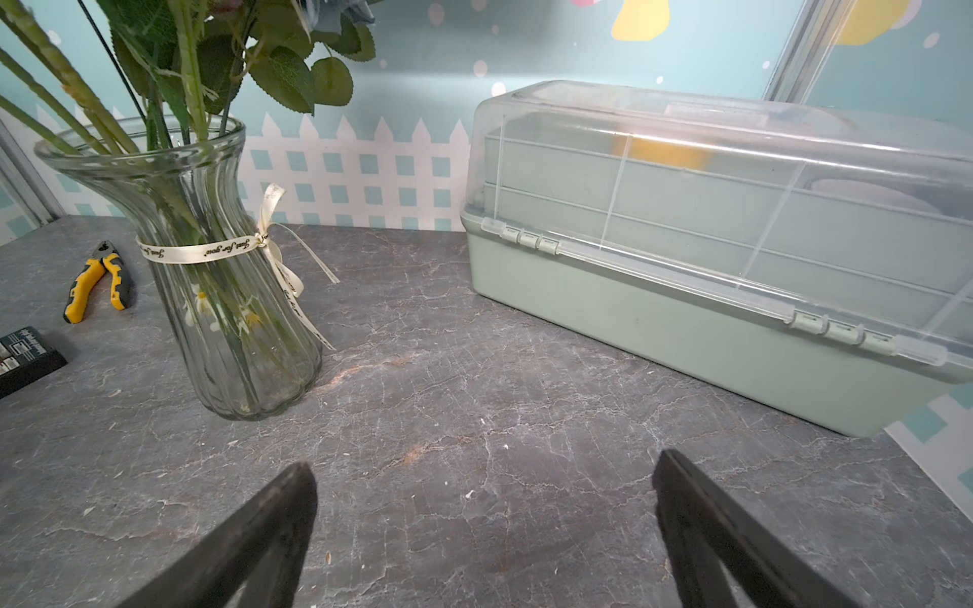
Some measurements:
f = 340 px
Would packing the vase near (251, 351) away shrink the tally of items left of the gripper in the camera's view?
(A) yes
(B) no

(A) yes

Someone directly in front of the camera, looking back at it, wants to face the plastic box near (748, 239). Should they turn right or left?
(A) left
(B) right

(A) left

Pushing it toward the image centre, which direction does the vase near (251, 351) go: right or left?
(A) right
(B) left

(A) right

Would a small pan to the right move the plastic box near (748, 239) closer to the edge of the picture?
(A) no
(B) yes

(A) no

